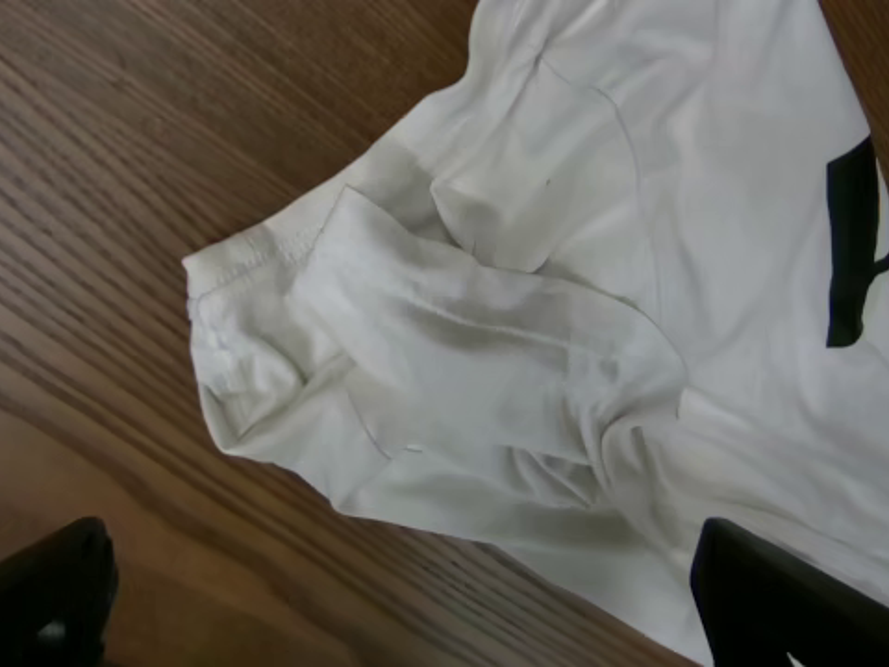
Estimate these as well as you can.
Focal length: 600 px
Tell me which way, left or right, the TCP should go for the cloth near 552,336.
I'm going with right.
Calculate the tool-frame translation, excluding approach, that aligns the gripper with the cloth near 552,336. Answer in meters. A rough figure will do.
Move 0.06 meters to the right and 0.03 meters down.
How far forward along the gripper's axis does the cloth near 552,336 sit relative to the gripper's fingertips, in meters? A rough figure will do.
0.14 meters more.
